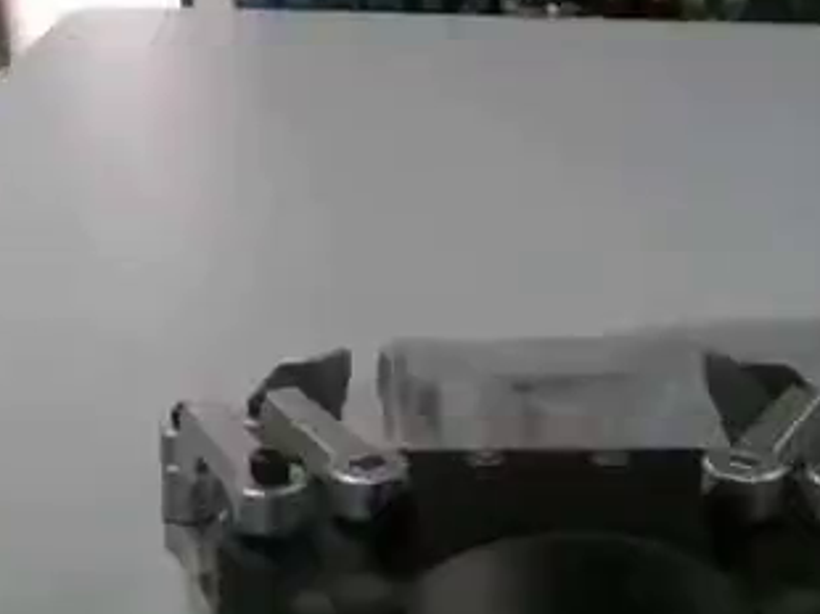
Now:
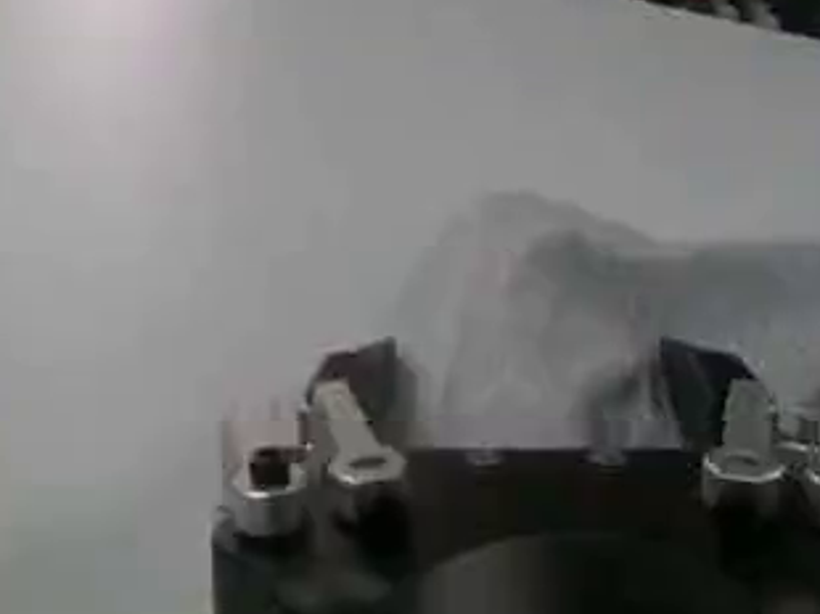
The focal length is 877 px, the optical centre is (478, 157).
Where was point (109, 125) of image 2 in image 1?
[105, 209]
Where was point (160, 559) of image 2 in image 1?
[154, 490]
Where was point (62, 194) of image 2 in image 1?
[73, 266]
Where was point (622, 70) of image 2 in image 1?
[530, 84]
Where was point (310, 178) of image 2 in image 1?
[260, 222]
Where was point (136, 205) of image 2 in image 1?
[128, 264]
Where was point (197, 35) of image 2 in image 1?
[170, 124]
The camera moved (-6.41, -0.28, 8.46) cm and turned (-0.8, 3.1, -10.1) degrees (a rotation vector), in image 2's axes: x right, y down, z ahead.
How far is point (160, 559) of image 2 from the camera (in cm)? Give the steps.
Same point in image 1: (154, 490)
Lens distortion: small
With the camera's turn undone = (154, 490) rotated by (0.8, -3.1, 10.1) degrees = (47, 417)
Parallax in y = 417 - 559 = -142 px
Pixels from centre = 417 - 157 = 260 px
Depth = (focal length · move down - pixels from centre · move ahead) / parallax = (877 · (-0.28) - 260 · 8.46) / (-142) = (-245.56 - 2199.6) / (-142) = -2445.16 / (-142) = 17.2 cm
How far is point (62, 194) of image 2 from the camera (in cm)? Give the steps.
Same point in image 1: (73, 266)
Lens distortion: small
With the camera's turn undone = (73, 266) rotated by (0.8, -3.1, 10.1) degrees = (2, 178)
Parallax in x = 2 - 62 = -60 px
Pixels from centre = 2 - 478 = -476 px
Depth = (focal length · move right - pixels from centre · move ahead) / parallax = (877 · (-6.41) - (-476) · 8.46) / (-60) = (-5621.57 - (-4026.96)) / (-60) = -1594.61 / (-60) = 26.6 cm
